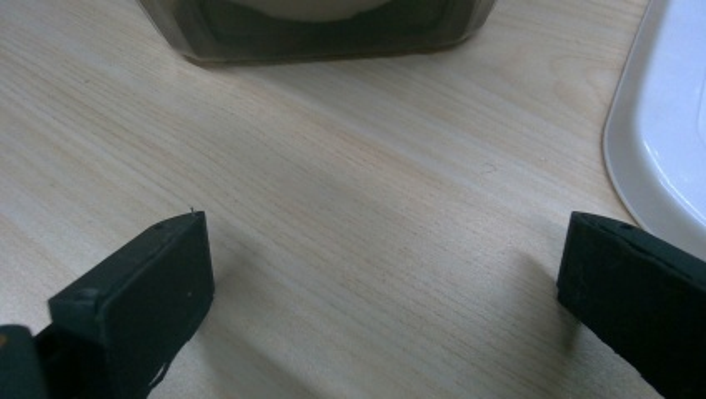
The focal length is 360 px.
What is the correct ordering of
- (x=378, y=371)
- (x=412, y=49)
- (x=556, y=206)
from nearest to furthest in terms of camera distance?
1. (x=378, y=371)
2. (x=556, y=206)
3. (x=412, y=49)

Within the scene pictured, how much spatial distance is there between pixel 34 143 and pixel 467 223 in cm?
14.2

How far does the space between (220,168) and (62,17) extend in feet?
0.349

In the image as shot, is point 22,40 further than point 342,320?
Yes

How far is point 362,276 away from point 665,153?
0.092m

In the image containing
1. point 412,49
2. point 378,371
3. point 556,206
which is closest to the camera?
point 378,371

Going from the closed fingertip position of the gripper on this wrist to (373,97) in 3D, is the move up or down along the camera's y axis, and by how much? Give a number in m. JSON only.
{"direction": "up", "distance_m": 0.043}

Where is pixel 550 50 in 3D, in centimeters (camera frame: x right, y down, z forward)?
(7.6, -5.7, 13.9)

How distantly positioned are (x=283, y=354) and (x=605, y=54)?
6.14 inches

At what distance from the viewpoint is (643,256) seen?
0.211ft

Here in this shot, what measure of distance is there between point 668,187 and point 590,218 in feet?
0.129

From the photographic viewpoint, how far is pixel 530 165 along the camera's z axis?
0.115 m

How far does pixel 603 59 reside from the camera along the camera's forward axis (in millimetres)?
137

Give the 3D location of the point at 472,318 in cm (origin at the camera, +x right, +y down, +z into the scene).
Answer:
(3.1, 3.1, 9.4)

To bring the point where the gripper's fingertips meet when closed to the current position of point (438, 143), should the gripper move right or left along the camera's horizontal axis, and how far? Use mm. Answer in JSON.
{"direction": "right", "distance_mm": 20}

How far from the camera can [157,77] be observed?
0.435 feet

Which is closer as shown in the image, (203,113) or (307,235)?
(307,235)

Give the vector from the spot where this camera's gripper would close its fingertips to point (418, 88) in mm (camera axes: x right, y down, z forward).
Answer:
(15, -46, 18)

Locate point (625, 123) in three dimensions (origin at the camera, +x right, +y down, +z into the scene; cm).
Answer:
(8.6, -2.4, 11.3)

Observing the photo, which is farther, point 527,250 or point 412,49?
point 412,49

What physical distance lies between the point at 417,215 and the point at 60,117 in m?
0.126

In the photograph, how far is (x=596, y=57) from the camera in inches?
5.40

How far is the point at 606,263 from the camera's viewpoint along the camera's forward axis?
7.1 centimetres

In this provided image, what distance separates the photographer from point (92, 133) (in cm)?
12.1

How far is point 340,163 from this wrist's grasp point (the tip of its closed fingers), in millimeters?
22

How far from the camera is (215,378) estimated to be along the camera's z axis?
0.287 ft

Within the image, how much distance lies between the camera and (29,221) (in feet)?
0.349
